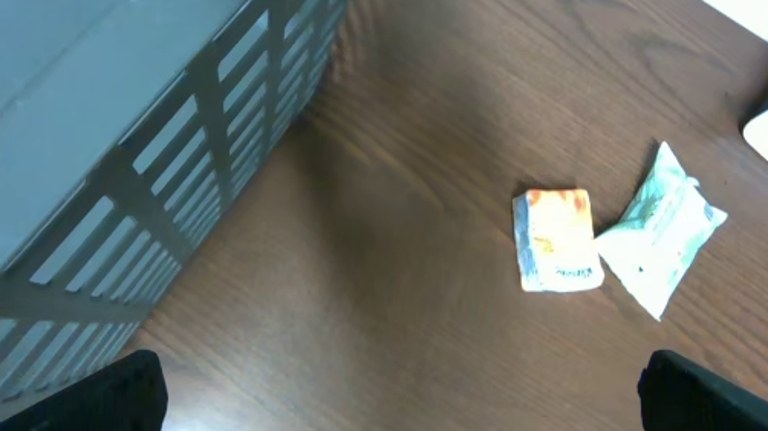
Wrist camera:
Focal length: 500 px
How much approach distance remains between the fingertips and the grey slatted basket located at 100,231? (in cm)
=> Around 5.4 centimetres to go.
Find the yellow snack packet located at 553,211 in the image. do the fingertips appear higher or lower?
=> The fingertips are lower in the image.
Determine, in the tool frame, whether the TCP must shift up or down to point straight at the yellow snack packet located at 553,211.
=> It's down.
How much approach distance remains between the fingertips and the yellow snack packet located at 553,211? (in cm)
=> Around 25.9 centimetres to go.
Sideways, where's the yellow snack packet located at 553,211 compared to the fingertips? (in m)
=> 0.115 metres to the right or so.
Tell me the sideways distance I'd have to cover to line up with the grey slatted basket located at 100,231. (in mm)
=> Estimate: 86 millimetres to the left.
